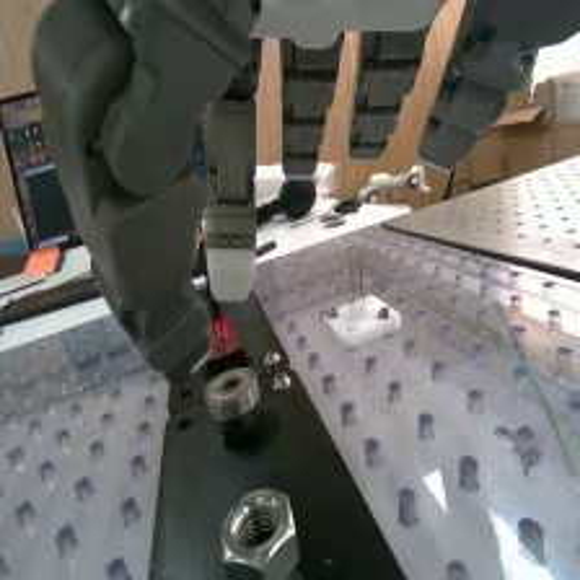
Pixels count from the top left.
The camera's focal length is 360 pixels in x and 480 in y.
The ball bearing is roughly 23 mm across.
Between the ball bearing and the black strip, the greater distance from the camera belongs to the ball bearing.
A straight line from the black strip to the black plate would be 43 mm long.
